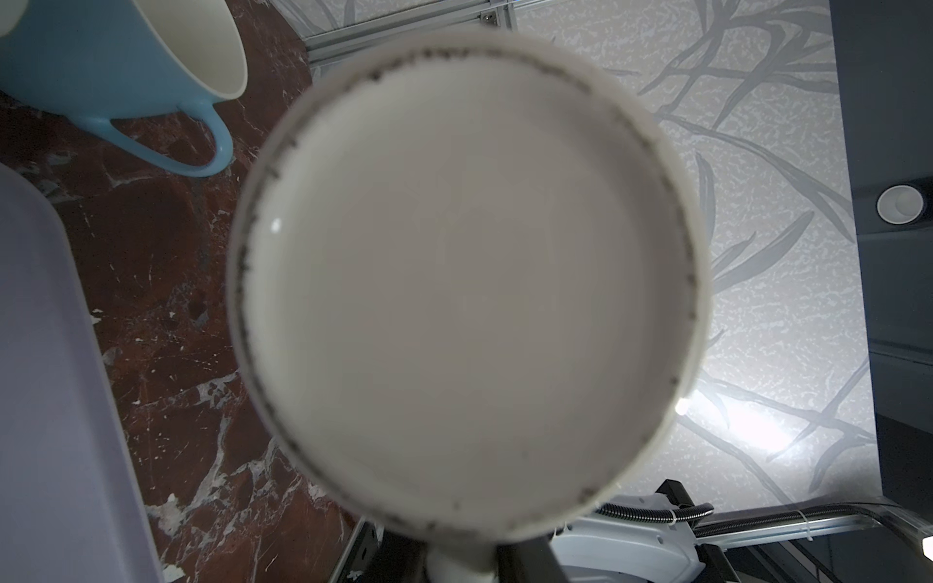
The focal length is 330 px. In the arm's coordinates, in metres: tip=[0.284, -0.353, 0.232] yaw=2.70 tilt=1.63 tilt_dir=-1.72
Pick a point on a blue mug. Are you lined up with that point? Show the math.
Blue mug: pixel (98, 61)
Going straight down, the gripper lands: left of the image
Error right in the image ≈ -0.175 m (measured parallel to the ground, though from here the point appears right of the landing spot)
Error up in the image ≈ 0.087 m
Image right, in the arm's axes = (cos(yaw), sin(yaw)) = (cos(2.70), sin(2.70)) = (-0.904, 0.427)
Image up, in the arm's axes = (-sin(yaw), cos(yaw)) = (-0.427, -0.904)
Move = error right * image right + error up * image up = -0.175 * (-0.904, 0.427) + 0.087 * (-0.427, -0.904) = (0.121, -0.153) m
Goal = tip + move = (0.284, -0.353) + (0.121, -0.153) = (0.405, -0.506) m
Length of the move = sqrt(0.121^2 + (-0.153)^2) = 0.195 m
Lined up (within 0.02 m)? 0.195 >= 0.02, so no
